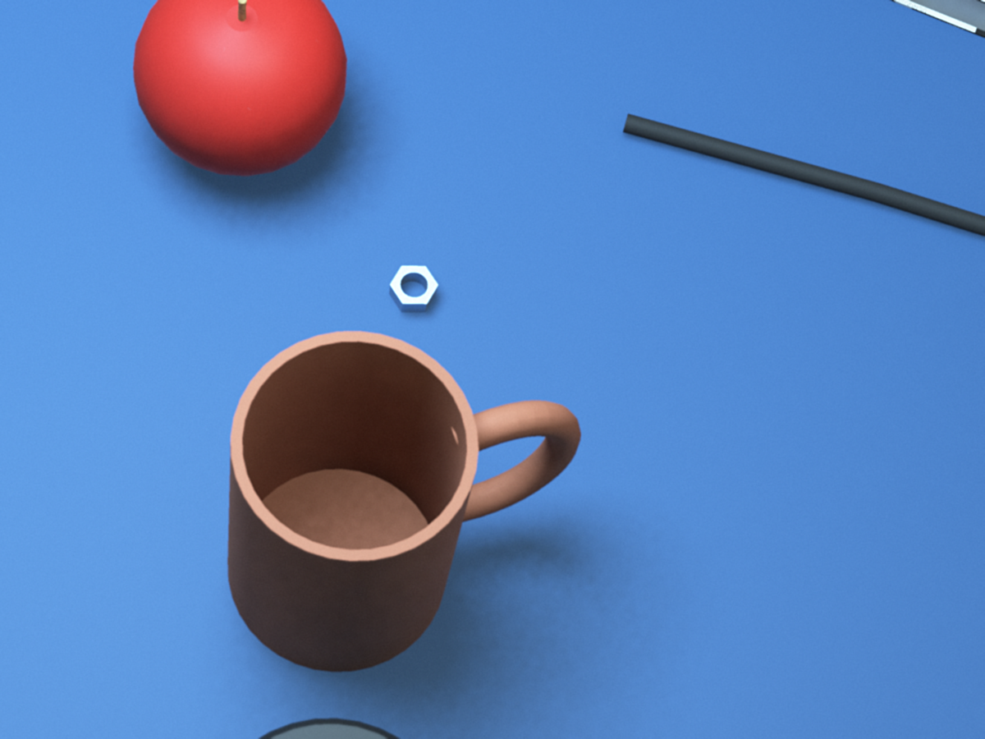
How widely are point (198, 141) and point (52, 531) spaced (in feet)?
0.408

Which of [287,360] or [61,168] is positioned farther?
[61,168]

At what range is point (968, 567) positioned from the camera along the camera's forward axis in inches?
30.61

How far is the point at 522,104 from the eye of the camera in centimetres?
82.7

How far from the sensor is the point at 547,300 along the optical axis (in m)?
0.799

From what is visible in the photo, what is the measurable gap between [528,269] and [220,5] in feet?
0.419

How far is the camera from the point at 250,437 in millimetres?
694

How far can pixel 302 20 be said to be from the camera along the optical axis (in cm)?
76.6

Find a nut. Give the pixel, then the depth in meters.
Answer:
(416, 277), 0.794 meters

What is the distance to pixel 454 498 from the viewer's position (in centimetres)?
66.5

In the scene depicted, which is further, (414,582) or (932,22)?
(932,22)

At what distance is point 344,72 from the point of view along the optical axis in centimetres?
78.2

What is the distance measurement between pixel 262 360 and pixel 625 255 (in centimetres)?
12.1

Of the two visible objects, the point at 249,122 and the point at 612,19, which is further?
the point at 612,19

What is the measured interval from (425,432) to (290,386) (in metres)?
0.043

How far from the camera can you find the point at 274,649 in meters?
0.741

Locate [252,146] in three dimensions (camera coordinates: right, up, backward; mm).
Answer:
(-72, 67, -767)

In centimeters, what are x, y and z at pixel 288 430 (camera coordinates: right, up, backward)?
(-5.8, -1.7, -72.4)
